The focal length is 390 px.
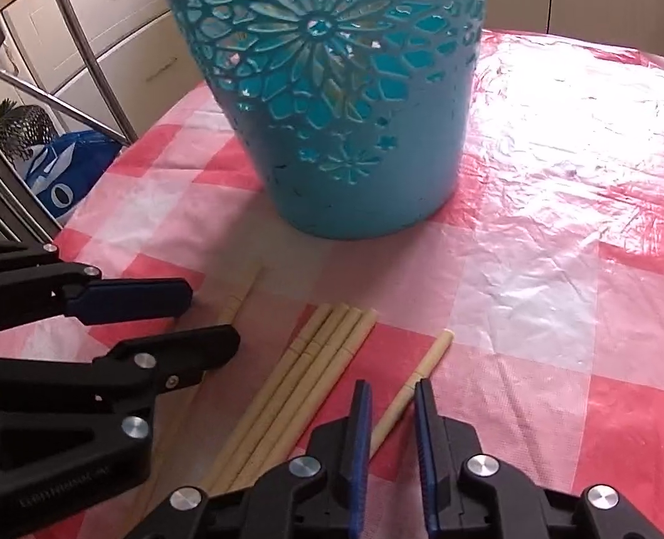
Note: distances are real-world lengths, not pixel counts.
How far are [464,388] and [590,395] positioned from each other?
46 millimetres

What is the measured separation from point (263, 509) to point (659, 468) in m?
0.125

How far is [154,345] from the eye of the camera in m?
0.116

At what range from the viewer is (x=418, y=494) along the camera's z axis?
0.338 ft

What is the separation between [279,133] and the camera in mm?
127

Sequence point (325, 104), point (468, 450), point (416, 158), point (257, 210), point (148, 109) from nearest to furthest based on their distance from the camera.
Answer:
point (468, 450) < point (325, 104) < point (416, 158) < point (257, 210) < point (148, 109)

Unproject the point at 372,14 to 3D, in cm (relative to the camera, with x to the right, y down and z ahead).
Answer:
(0.8, -7.0, 8.8)

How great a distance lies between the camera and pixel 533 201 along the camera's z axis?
16.1 cm

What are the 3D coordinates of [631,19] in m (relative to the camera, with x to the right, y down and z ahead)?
(0.732, -0.696, 0.613)

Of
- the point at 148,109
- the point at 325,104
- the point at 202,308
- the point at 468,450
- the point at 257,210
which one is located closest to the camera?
the point at 468,450

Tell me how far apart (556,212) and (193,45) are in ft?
0.544

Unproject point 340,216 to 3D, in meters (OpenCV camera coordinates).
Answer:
(0.003, -0.022, 0.159)

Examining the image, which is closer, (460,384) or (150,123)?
(460,384)

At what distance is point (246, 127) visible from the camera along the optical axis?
0.133 meters

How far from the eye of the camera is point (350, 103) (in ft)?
0.371

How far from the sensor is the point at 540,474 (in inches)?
3.75

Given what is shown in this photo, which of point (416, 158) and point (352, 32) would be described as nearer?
point (352, 32)

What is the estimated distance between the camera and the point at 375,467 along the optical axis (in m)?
0.112

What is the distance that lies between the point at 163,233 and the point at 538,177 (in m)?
0.204

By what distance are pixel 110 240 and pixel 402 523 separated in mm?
222

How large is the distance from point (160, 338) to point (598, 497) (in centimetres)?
13.2

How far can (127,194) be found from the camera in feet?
0.791

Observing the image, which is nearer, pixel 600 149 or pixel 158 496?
pixel 158 496
